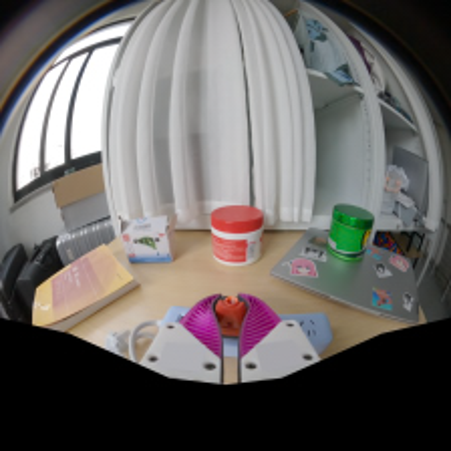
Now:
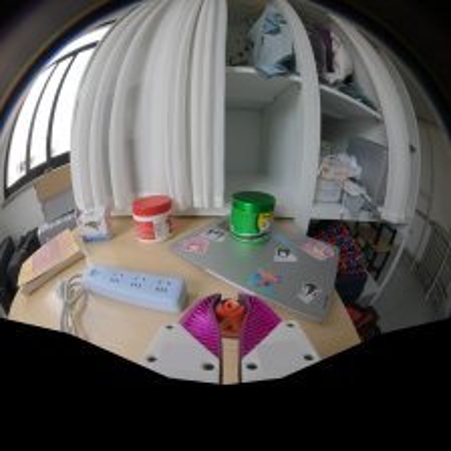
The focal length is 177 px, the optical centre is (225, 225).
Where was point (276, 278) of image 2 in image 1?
[388, 294]
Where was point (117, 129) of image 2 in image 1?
[180, 119]
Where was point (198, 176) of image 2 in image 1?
[289, 184]
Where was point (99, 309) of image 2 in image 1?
hidden
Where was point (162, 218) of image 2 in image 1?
[256, 235]
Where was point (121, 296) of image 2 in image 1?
hidden
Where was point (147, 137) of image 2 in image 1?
[219, 134]
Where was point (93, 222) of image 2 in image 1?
[148, 238]
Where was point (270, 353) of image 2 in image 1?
on the gripper
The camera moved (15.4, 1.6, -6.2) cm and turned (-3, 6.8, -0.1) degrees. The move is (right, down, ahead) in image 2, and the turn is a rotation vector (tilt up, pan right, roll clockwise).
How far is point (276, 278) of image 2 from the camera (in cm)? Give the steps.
Match in image 1: (388, 294)
Lens distortion: too large to triangulate
Estimated depth ≈ 26.0 cm
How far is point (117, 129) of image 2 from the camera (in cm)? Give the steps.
Match in image 1: (180, 119)
Lens distortion: too large to triangulate
Estimated depth ≈ 33.9 cm
